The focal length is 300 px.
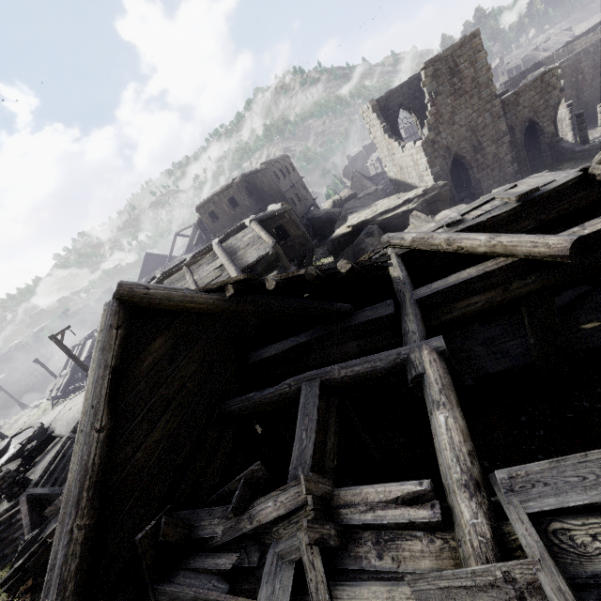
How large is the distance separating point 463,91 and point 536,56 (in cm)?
7020

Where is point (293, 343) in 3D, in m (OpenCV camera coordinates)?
(-0.17, 1.02, 7.21)

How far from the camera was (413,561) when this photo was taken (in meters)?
2.78

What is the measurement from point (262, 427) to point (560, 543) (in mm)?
7045

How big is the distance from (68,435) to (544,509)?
69.1ft

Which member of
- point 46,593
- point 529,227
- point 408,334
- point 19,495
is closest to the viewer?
point 46,593

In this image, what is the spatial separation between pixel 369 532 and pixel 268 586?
3.93ft

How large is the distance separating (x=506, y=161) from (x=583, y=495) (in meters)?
25.0

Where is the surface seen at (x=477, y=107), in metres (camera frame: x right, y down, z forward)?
(11.61, -12.65, 19.70)

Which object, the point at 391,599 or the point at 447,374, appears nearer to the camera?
the point at 391,599

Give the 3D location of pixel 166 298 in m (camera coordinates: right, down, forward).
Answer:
(-2.44, -0.04, 5.49)

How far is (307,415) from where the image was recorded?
192 inches

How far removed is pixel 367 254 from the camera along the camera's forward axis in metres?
5.96

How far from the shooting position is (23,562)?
32.4ft

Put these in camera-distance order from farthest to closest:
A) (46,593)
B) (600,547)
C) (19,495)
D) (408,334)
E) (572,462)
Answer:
1. (19,495)
2. (408,334)
3. (46,593)
4. (572,462)
5. (600,547)

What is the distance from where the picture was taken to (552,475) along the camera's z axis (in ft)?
8.57

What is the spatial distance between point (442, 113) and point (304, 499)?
23342 millimetres

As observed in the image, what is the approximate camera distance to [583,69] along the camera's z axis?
2855 centimetres

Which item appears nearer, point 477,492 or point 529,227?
point 477,492

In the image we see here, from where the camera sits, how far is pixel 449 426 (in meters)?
3.43

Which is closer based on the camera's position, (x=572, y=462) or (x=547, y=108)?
(x=572, y=462)

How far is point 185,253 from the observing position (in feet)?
129

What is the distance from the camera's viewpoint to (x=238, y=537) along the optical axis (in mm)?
3852
